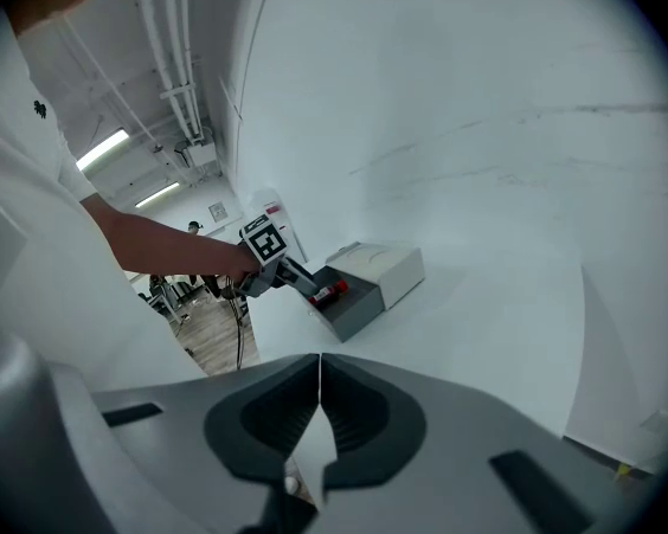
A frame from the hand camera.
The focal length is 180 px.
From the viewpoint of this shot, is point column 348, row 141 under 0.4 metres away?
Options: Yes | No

No

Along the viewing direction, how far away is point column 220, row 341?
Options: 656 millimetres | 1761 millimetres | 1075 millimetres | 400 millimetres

1761 millimetres

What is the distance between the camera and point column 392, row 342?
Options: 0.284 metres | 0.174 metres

0.284 metres

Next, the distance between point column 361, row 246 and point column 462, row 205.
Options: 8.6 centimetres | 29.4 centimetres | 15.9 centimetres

29.4 centimetres

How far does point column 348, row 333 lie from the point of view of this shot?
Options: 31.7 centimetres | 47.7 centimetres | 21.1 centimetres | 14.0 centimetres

31.7 centimetres

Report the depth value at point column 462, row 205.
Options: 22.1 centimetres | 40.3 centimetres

40.3 centimetres

